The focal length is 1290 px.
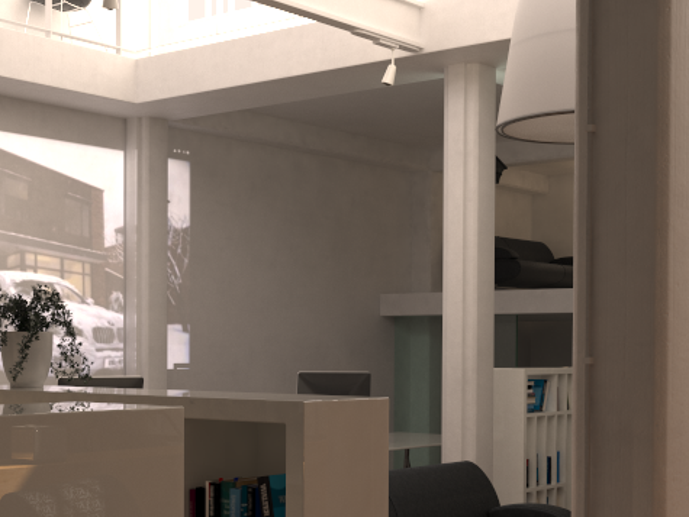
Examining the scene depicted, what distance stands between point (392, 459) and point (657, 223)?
15.8m

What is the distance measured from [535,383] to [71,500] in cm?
1081

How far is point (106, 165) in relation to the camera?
52.6ft

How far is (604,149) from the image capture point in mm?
5358

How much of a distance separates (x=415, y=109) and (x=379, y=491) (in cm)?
1290

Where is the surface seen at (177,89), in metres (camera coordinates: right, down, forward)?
(-1.91, -1.92, 14.79)

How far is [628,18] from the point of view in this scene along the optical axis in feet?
17.5

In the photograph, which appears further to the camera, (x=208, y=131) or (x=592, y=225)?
(x=208, y=131)

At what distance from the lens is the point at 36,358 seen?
6049 millimetres

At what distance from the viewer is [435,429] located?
66.4 feet

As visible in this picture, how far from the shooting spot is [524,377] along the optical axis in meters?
13.7

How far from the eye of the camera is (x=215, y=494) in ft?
16.3

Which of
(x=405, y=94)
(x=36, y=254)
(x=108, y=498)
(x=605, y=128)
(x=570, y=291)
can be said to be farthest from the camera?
(x=570, y=291)

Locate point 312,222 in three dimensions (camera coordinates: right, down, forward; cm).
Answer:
(-48, -53, 1927)

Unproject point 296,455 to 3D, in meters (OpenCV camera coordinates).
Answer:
(-0.18, 0.73, 4.71)

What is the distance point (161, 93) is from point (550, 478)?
6205 millimetres

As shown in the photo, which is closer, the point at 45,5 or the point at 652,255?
the point at 652,255

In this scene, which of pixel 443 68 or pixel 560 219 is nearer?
pixel 443 68

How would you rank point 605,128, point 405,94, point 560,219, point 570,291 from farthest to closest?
point 560,219 → point 570,291 → point 405,94 → point 605,128

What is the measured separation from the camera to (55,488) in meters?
3.76

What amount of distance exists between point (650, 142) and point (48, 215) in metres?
11.1

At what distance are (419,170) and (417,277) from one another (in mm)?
1737

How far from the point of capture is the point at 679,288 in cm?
527
